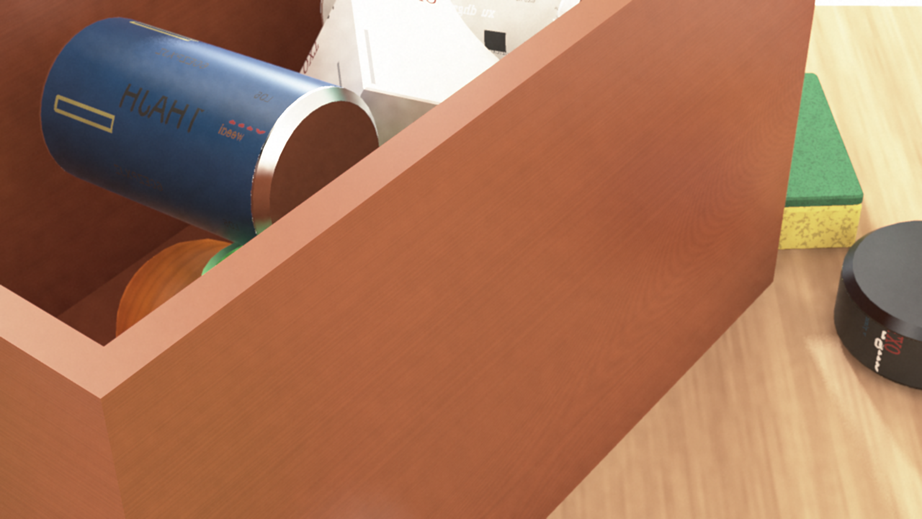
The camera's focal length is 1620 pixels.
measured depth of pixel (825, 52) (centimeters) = 91.5
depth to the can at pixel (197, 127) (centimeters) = 57.0
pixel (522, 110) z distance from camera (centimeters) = 50.4
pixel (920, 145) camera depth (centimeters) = 84.6
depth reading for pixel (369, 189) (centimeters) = 45.5
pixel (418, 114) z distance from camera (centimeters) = 63.1
